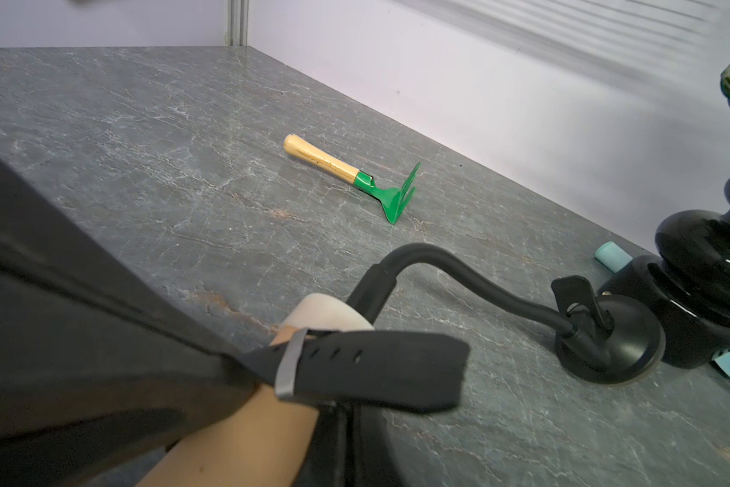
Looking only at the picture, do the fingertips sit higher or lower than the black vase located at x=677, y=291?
lower
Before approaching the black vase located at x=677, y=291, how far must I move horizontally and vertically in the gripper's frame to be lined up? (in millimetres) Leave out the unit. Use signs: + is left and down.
[-294, 77]
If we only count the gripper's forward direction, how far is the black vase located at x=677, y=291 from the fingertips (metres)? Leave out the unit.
0.150
